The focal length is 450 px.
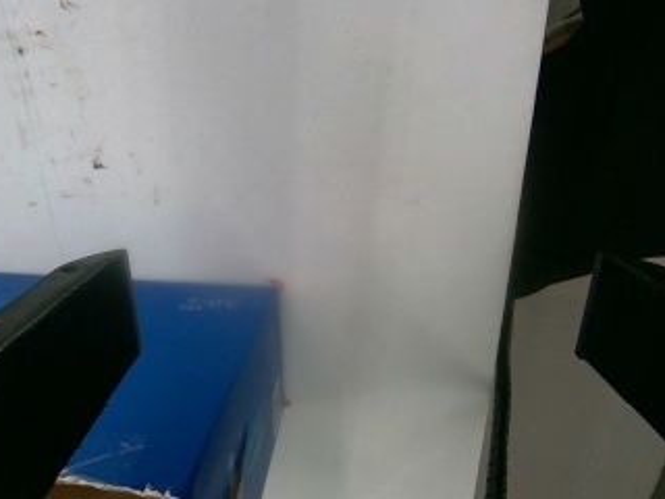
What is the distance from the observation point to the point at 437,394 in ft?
1.042

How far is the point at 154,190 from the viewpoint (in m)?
0.280

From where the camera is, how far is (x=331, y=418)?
0.333 m

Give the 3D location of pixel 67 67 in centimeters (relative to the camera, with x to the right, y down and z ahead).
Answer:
(-15.6, -10.7, 25.7)

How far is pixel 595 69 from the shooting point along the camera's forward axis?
0.355 metres

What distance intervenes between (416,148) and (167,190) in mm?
154

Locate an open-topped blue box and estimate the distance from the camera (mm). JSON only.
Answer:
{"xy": [183, 364], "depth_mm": 212}

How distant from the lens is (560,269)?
1.261 ft

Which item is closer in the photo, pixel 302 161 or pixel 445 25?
pixel 445 25

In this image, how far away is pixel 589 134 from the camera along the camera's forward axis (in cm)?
35.3

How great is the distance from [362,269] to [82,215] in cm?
18.7

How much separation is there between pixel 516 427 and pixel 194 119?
1135mm

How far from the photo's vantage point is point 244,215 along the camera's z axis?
28.1cm

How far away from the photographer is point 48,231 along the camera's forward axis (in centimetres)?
29.6

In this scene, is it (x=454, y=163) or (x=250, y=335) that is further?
(x=454, y=163)

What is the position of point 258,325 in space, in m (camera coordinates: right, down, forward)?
(-0.041, 0.042, 0.250)

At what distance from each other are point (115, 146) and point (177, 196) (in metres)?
0.048

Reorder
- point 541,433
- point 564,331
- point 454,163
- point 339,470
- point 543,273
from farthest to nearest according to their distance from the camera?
point 541,433
point 564,331
point 543,273
point 339,470
point 454,163
